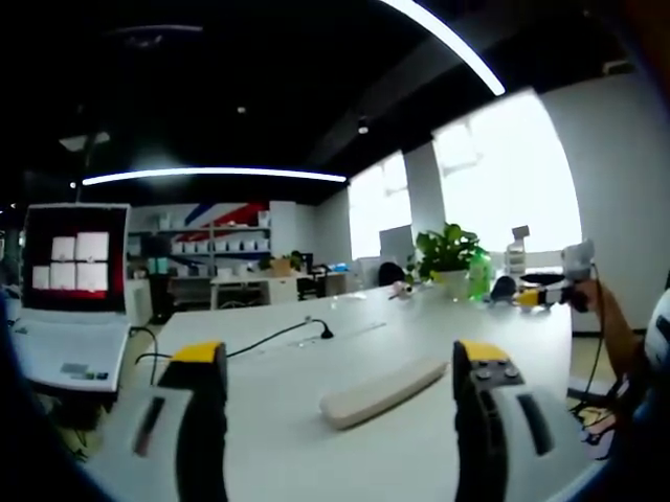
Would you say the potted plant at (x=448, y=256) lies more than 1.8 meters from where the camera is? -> No.
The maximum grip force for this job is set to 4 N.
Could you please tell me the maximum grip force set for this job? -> 4 N
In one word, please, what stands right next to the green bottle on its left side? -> Plant
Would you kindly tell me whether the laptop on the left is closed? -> No, the laptop is open.
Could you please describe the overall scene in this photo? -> A wide-angle view shows a white table in an office-like room with a dark ceiling, strip lights and bright windows. A long pale object lies on the table between the two gripper jaws, with a leafy plant and a green bottle further back. An open laptop stands on the left, and a person's arm is visible on the right beside another gripper-like device.
